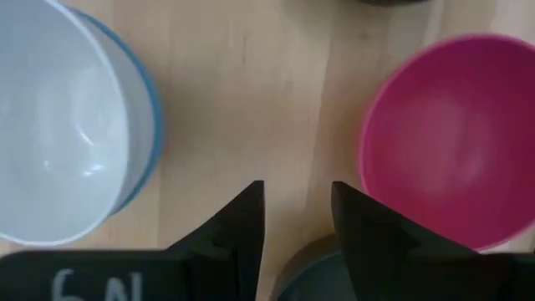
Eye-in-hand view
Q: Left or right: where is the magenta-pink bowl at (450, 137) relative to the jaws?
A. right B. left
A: A.
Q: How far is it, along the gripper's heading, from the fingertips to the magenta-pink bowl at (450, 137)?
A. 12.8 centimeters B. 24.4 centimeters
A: A.
